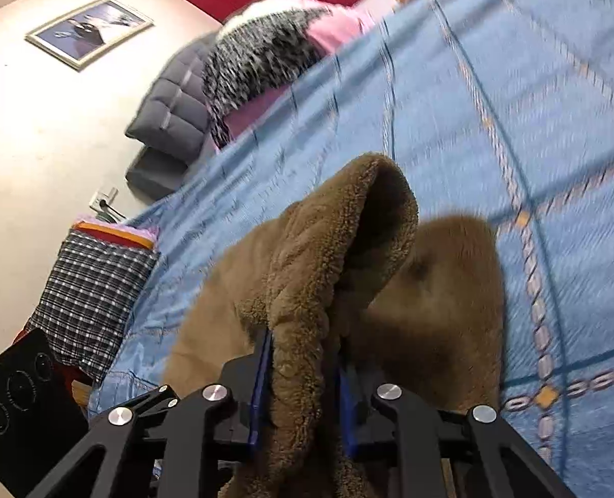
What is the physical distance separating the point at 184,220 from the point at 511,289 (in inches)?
35.31

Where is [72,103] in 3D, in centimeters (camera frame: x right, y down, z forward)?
(-134.7, -86.0, 128.7)

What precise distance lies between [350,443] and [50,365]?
185 mm

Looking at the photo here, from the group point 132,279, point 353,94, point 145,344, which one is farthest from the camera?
point 132,279

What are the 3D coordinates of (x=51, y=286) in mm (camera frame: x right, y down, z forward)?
(-801, 114, 736)

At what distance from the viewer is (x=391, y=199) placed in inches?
4.95

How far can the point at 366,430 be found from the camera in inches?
2.71

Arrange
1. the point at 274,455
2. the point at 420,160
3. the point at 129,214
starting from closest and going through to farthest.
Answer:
the point at 274,455 → the point at 420,160 → the point at 129,214

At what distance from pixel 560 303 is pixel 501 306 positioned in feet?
0.13

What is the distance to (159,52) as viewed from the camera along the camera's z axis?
1.96 m

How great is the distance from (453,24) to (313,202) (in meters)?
0.50

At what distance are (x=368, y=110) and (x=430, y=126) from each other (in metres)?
0.16

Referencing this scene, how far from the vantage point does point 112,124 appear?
1462 millimetres

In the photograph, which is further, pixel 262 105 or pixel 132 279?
pixel 262 105

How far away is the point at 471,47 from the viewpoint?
0.33 m

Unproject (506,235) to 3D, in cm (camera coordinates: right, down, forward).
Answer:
(14.3, -1.0, 19.2)

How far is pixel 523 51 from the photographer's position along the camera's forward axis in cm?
24.9

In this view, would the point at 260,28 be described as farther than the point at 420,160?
Yes

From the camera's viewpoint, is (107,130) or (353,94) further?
(107,130)

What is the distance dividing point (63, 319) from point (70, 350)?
0.10 m

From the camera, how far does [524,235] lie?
179mm

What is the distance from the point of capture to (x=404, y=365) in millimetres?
142

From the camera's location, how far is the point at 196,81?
5.732 ft
